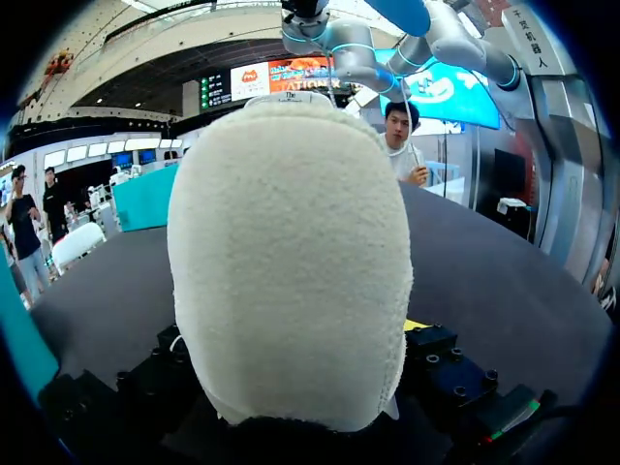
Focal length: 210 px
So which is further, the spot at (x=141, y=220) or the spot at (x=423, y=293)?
the spot at (x=141, y=220)
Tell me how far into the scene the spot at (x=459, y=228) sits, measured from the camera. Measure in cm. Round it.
28 centimetres
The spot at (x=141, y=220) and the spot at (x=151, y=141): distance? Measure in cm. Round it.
678 centimetres
